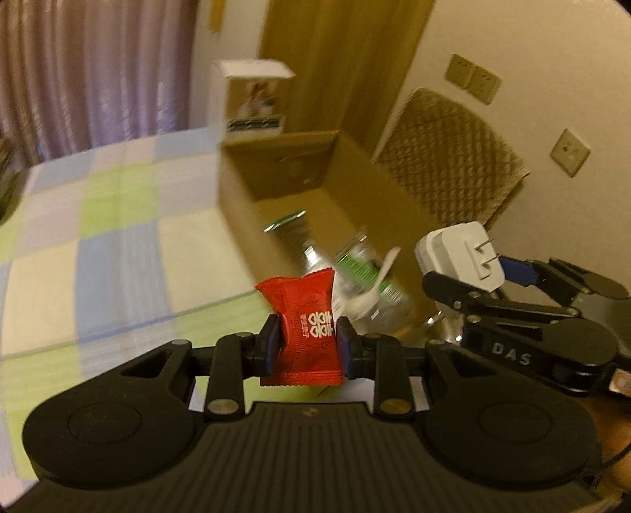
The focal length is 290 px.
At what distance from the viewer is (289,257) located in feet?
1.26

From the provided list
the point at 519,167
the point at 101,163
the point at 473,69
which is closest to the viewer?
the point at 101,163

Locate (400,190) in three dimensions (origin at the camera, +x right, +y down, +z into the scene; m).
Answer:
(0.127, -0.088, 0.396)

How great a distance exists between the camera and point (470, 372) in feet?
0.26

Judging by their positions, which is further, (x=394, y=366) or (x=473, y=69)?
(x=473, y=69)

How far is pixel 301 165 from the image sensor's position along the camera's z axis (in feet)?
1.61

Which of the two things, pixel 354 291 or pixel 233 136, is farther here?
pixel 233 136

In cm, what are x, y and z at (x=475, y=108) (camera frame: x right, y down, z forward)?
(45.3, -39.4, 64.6)

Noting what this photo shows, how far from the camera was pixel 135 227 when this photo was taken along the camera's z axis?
409 millimetres

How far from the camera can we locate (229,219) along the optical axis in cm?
42.1

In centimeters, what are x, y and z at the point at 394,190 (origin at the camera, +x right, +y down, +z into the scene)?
(12.1, -9.0, 40.6)

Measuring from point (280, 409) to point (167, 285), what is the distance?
1.174 feet

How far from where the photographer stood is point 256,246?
33.5cm

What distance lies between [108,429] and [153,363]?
3.9 cm

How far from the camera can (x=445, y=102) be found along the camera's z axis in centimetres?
67.9

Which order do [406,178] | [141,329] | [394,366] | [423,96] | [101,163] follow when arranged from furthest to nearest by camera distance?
1. [406,178]
2. [423,96]
3. [101,163]
4. [141,329]
5. [394,366]

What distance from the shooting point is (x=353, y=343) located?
113mm

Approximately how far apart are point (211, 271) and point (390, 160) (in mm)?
695

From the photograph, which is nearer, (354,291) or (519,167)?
(354,291)

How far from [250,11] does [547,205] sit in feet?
2.88

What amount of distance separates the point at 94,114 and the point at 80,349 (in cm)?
135.6

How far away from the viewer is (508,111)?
1.857 feet

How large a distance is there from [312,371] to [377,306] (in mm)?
217
